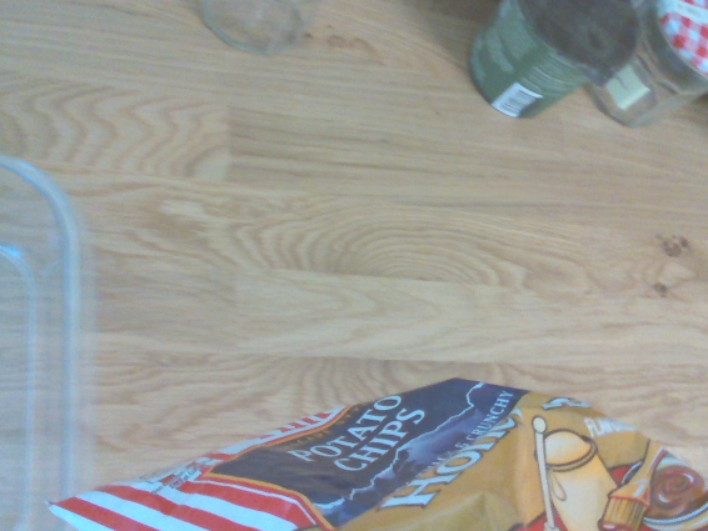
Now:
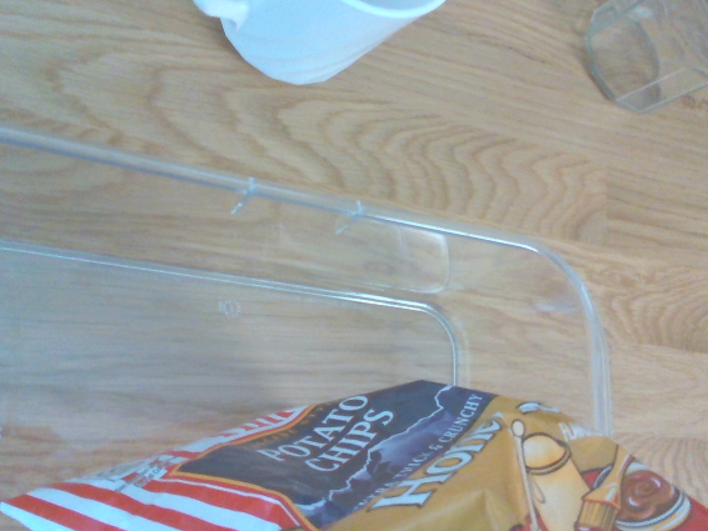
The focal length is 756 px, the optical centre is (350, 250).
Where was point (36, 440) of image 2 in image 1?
out of view
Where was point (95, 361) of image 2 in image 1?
out of view
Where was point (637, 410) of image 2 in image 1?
[267, 333]
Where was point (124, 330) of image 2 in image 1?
out of view
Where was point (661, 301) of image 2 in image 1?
[300, 228]
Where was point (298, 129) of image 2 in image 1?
out of view
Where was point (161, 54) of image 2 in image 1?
out of view
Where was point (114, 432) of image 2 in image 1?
out of view
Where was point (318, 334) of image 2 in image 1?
out of view
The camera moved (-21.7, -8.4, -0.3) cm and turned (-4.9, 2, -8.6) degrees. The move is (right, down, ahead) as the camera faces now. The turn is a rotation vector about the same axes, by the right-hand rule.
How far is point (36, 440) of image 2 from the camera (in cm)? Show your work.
Same point in image 1: out of view, so can't triangulate
Estimated depth ≈ 26.9 cm
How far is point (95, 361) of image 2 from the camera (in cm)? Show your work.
Same point in image 1: out of view, so can't triangulate
Estimated depth ≈ 28.4 cm
